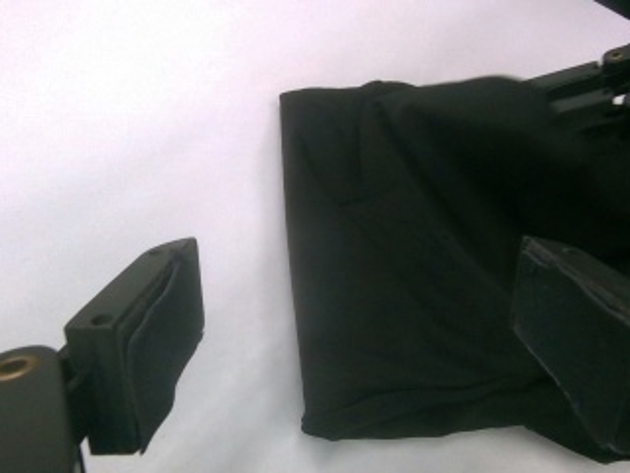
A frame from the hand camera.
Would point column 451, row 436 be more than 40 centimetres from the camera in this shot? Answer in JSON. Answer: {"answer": false}
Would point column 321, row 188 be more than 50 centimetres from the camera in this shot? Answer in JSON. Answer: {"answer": false}
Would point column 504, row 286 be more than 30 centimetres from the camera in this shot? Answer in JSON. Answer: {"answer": false}
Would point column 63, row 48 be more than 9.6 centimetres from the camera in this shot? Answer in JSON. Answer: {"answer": true}
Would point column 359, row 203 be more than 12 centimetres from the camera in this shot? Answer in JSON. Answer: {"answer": true}
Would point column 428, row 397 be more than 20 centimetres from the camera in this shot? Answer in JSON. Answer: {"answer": false}
